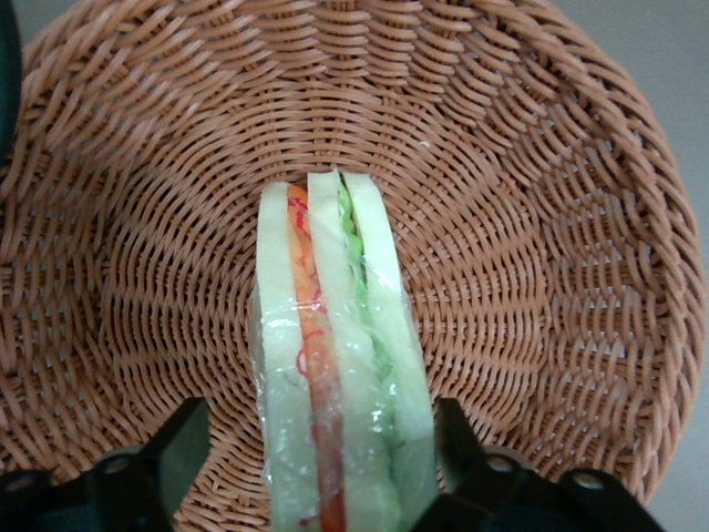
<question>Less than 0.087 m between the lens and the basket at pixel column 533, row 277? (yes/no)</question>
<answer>no</answer>
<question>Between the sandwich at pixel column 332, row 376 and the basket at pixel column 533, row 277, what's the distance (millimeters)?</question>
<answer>Roughly 118 mm.</answer>
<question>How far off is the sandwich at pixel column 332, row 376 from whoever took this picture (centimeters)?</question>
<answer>Maybe 12.8 cm.</answer>
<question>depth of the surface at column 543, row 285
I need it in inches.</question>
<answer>Somewhere near 7.9 in.</answer>
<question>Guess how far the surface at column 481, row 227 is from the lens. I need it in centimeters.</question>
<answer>About 19.4 cm.</answer>
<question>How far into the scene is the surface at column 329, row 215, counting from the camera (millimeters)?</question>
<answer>163 mm.</answer>
